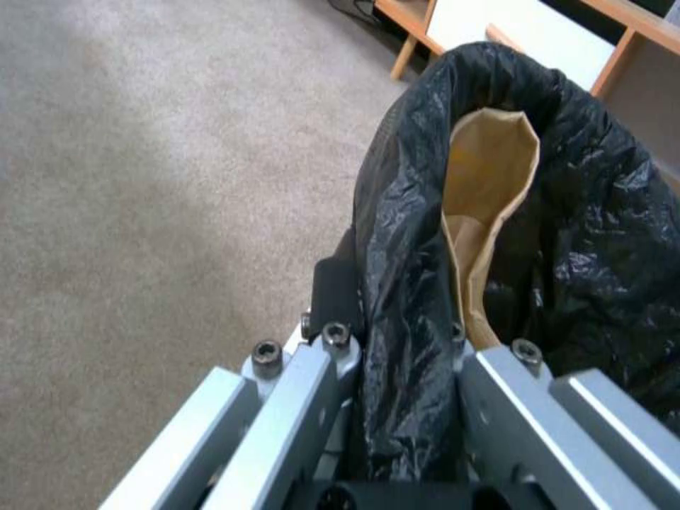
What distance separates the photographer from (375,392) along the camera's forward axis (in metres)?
0.083

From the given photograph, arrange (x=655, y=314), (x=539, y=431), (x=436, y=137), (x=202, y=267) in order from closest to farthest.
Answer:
(x=539, y=431) → (x=436, y=137) → (x=655, y=314) → (x=202, y=267)

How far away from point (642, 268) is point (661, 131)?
1111 mm

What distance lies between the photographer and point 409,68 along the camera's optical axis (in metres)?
1.312

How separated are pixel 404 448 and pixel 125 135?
2.573 ft

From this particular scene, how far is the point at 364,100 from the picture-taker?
3.511 feet

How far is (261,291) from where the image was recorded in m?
0.575

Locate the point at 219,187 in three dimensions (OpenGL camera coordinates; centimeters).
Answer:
(-23.8, 10.0, -68.2)

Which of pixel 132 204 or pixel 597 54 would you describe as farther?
pixel 597 54

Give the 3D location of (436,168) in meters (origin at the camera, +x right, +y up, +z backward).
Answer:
(0.030, 0.020, -0.108)

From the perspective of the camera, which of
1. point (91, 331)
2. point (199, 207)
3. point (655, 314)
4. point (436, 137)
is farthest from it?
point (199, 207)

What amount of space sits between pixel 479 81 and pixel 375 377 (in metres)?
0.106

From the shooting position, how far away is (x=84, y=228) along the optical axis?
0.545 metres

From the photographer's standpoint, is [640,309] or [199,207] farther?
[199,207]

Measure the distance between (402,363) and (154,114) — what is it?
32.45 inches

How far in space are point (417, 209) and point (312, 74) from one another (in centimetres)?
106.6

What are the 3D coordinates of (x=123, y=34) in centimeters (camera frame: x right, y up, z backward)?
(-56.5, 43.2, -89.3)

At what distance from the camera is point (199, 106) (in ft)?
2.664

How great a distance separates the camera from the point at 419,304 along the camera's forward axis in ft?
0.300

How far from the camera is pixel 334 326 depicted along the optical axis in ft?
0.308

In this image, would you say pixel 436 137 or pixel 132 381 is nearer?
pixel 436 137

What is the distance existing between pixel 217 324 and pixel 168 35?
753 mm

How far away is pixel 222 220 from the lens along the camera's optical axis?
638 mm
